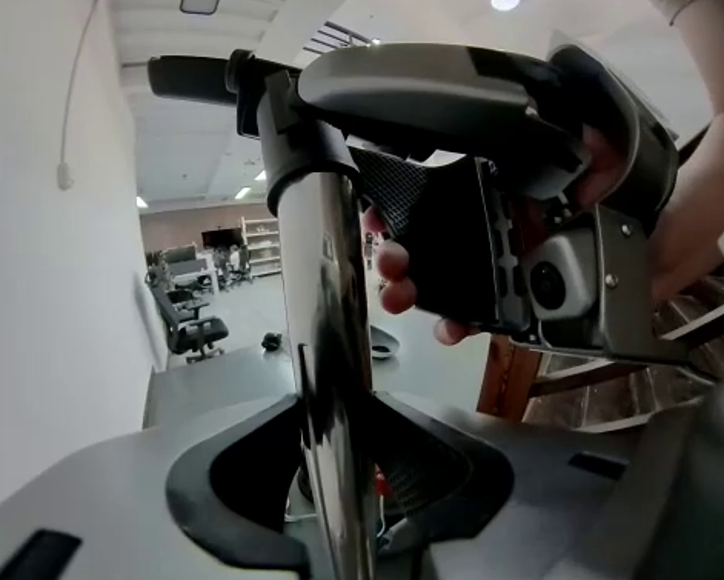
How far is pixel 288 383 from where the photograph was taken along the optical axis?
1491mm

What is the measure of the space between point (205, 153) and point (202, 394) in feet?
12.916

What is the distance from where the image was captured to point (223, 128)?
2.520m

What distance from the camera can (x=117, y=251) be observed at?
1.118m

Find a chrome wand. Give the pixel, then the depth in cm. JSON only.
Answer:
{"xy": [332, 346], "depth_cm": 9.5}

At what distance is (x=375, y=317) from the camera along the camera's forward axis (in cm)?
270.2

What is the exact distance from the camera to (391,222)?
116 millimetres

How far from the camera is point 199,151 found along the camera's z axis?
117.39 inches

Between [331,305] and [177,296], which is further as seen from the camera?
[177,296]

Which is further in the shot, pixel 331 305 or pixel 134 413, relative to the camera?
pixel 134 413

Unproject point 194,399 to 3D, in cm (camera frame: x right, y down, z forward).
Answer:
(-110.2, 74.8, 124.5)

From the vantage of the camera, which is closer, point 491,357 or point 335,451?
point 335,451

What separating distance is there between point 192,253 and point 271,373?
3812mm

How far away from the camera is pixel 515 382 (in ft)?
2.118

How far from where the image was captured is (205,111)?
6.537ft

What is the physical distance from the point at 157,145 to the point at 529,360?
14.920 feet

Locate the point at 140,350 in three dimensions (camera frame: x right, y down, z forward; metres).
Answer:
(-1.596, 0.455, 1.236)

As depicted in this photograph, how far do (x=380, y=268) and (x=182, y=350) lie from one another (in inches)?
92.65
